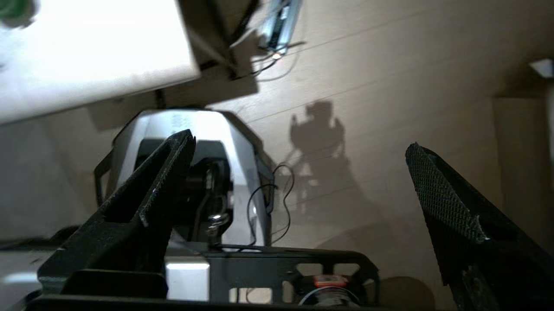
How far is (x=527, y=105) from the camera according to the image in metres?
0.970

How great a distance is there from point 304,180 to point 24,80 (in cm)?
96.3

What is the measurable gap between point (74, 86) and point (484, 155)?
143.7 cm

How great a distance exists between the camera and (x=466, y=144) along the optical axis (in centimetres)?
119.0

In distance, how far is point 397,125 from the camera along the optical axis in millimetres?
1152

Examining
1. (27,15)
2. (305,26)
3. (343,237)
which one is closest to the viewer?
(27,15)

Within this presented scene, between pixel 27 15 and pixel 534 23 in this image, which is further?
pixel 534 23

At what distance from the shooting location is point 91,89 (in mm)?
348

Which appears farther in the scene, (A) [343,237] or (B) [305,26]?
(A) [343,237]

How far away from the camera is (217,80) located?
41.30 inches

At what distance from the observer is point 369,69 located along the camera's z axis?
1.087 m

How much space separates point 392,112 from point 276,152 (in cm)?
50.1

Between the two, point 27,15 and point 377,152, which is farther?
point 377,152

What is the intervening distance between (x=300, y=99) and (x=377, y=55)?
1.115 ft

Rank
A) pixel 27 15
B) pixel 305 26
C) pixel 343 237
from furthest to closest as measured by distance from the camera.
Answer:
pixel 343 237
pixel 305 26
pixel 27 15

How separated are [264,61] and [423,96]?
65.3 centimetres

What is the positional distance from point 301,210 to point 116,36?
993 mm

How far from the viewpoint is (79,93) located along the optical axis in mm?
349

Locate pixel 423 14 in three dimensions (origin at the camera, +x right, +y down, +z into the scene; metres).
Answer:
(0.552, -0.538, 1.048)

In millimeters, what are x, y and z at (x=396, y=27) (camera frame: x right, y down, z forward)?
(450, -491, 1050)

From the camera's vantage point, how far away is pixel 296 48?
104.3 cm

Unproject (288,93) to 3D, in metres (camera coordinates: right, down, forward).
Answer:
(0.042, -0.244, 1.084)

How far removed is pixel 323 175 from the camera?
118.5cm
